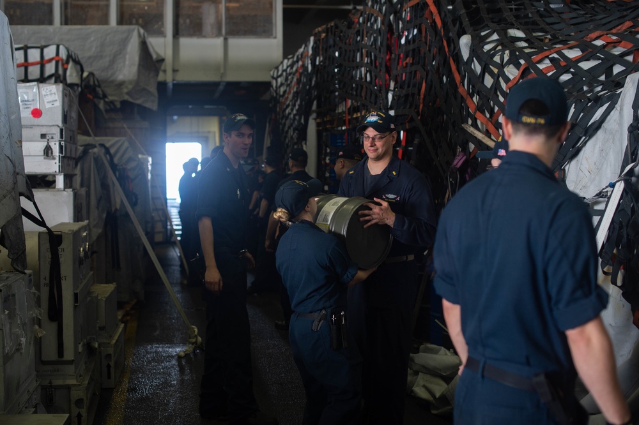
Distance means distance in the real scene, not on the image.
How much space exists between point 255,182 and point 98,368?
16.8ft

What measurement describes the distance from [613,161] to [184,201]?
5526 millimetres

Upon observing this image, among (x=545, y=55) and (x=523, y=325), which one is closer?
(x=523, y=325)

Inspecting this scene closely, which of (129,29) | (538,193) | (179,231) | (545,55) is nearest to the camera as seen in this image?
(538,193)

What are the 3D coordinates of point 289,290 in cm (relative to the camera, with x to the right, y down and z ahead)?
(-17, 44, 334)

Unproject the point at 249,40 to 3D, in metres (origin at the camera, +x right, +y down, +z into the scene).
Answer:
(-1.54, -3.79, 13.22)

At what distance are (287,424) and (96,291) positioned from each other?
2055 mm

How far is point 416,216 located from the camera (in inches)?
146

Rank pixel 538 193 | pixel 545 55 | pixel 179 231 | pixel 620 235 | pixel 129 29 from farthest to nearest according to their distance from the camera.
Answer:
1. pixel 179 231
2. pixel 129 29
3. pixel 545 55
4. pixel 620 235
5. pixel 538 193

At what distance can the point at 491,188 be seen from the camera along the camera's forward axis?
1.92 meters

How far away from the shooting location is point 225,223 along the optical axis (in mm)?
4195

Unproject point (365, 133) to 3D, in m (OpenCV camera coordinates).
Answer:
(0.30, -0.51, 3.90)

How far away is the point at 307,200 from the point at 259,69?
10507 millimetres

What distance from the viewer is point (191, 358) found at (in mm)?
5793

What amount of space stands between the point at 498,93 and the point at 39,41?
29.7 feet

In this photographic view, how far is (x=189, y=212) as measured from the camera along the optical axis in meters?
5.98

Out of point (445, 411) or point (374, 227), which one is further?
point (445, 411)

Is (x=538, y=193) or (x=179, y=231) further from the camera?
(x=179, y=231)

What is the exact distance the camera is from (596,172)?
3451mm

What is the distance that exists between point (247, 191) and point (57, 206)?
2.76 meters

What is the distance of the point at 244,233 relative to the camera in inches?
172

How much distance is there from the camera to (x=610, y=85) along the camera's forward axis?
141 inches

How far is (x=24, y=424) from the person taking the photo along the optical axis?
2.66 meters
